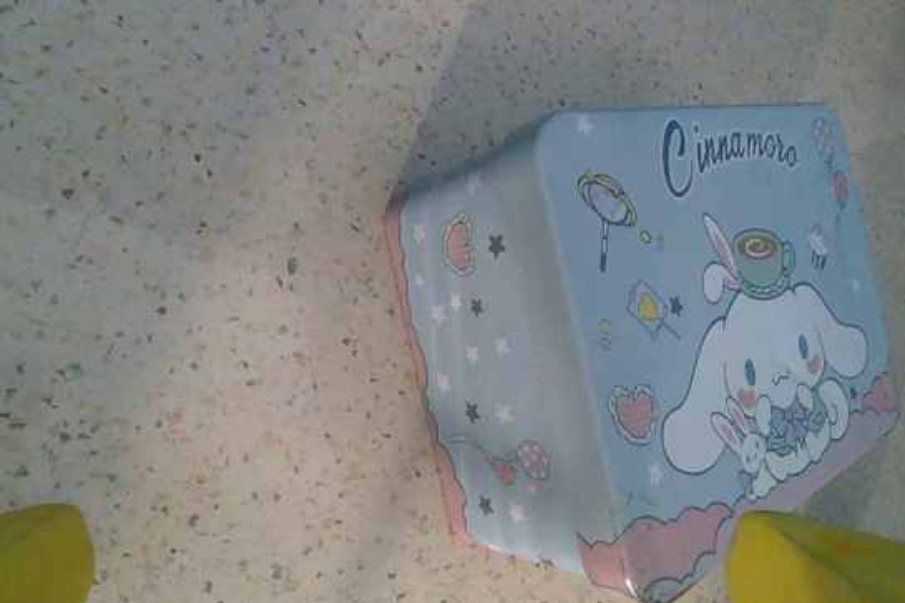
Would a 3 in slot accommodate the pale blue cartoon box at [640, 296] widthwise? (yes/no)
no

